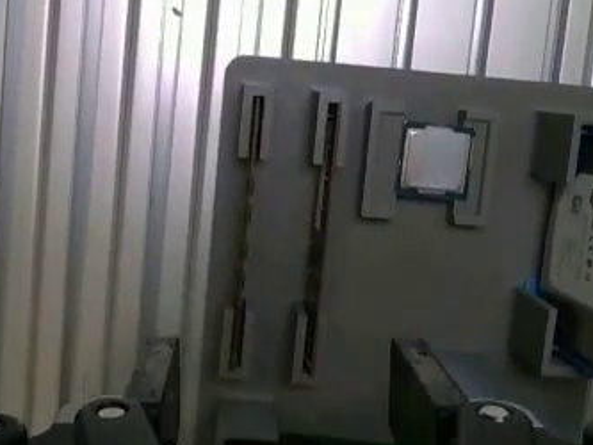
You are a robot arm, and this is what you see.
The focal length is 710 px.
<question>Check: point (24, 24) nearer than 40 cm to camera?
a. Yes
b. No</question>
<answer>a.</answer>
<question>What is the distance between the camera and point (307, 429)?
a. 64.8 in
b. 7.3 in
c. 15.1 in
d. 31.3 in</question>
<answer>c.</answer>
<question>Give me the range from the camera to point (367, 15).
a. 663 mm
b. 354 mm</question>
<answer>b.</answer>
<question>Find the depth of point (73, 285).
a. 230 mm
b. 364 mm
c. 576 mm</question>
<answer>b.</answer>
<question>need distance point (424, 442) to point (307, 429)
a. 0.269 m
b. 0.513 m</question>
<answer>a.</answer>
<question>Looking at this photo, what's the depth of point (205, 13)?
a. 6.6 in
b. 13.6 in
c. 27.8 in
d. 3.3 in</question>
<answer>b.</answer>
